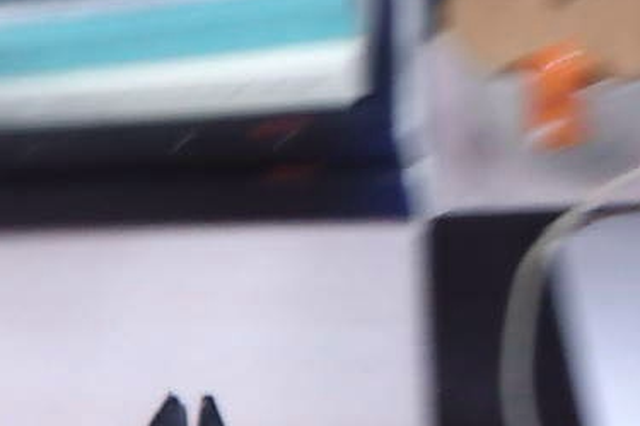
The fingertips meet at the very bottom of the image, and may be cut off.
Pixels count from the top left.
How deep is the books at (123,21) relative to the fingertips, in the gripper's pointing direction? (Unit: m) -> Approximately 0.268 m.
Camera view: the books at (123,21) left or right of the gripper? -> My answer: left.
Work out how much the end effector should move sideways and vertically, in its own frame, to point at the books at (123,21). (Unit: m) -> It's 0.065 m to the left and 0.072 m down.
